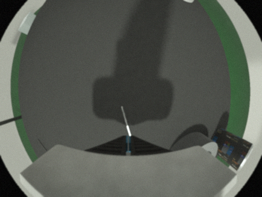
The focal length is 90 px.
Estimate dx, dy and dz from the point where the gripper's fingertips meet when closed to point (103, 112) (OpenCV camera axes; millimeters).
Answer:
(-42, -31, 32)

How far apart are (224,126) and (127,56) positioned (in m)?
0.313

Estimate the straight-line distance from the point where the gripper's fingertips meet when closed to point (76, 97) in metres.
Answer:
0.111

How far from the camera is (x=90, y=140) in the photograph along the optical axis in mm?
142

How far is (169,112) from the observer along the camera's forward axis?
5.41 inches

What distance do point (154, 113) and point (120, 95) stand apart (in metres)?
0.061

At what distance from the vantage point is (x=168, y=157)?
3.9cm

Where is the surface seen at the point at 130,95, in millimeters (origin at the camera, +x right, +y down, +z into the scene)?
(0, -4, 135)

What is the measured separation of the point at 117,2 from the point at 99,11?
0.154ft

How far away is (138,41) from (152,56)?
35 mm

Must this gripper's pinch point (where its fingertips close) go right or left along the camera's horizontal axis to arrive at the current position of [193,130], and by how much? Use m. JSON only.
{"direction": "right", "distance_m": 0.131}

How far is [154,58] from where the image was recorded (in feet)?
0.424

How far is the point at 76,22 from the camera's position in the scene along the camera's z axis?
11.9cm

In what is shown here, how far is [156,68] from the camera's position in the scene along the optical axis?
13.1 cm

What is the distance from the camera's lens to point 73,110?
137 millimetres

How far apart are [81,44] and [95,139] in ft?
0.579

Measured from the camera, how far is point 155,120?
139 mm

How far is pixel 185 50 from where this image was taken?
127mm

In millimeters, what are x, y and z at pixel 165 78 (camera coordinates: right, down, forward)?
(55, -32, 132)

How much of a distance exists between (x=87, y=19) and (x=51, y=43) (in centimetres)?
10.5

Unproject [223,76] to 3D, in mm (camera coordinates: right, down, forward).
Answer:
(234, -56, 131)
